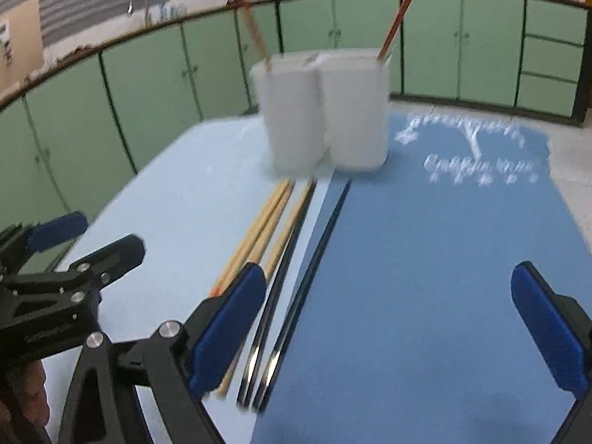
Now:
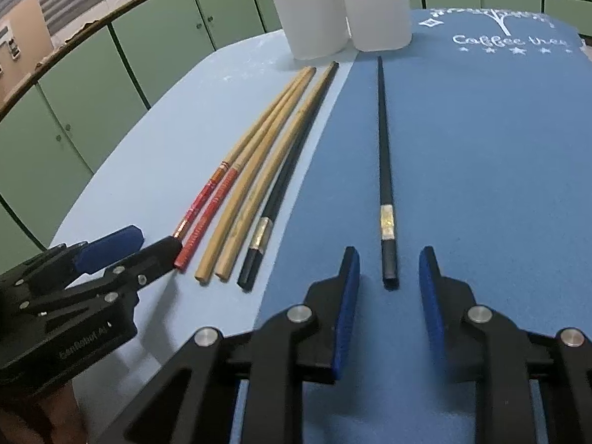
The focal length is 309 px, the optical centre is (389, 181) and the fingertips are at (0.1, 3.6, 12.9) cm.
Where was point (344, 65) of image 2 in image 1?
[321, 185]
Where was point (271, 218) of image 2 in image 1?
[260, 347]
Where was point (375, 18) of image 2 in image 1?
[353, 137]
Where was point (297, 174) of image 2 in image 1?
[279, 310]
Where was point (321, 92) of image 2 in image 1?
[299, 219]
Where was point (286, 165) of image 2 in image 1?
[270, 300]
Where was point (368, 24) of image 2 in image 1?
[346, 143]
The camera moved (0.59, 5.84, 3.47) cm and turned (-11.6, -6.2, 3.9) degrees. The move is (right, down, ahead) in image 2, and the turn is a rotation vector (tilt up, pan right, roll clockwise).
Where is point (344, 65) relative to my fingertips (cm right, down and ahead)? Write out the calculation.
Same point in image 1: (321, 185)
Lens distortion: too large to triangulate
Depth by eye: about 29.7 cm
Right of the camera: about -4.5 cm
Down from the camera: about -11.9 cm
Offset = (right, down, depth) - fingertips = (-4.5, -11.9, 29.7) - (0.1, 3.6, 12.9) = (-4.6, -15.5, 16.8) cm
Between the fingers? no
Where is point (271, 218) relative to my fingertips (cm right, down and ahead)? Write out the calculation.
Same point in image 1: (260, 347)
Lens distortion: too large to triangulate
Depth by eye: about 16.0 cm
Right of the camera: about -6.5 cm
Down from the camera: about 2.1 cm
Offset = (right, down, depth) - fingertips = (-6.5, 2.1, 16.0) - (0.1, 3.6, 12.9) = (-6.6, -1.5, 3.1) cm
Between the fingers? no
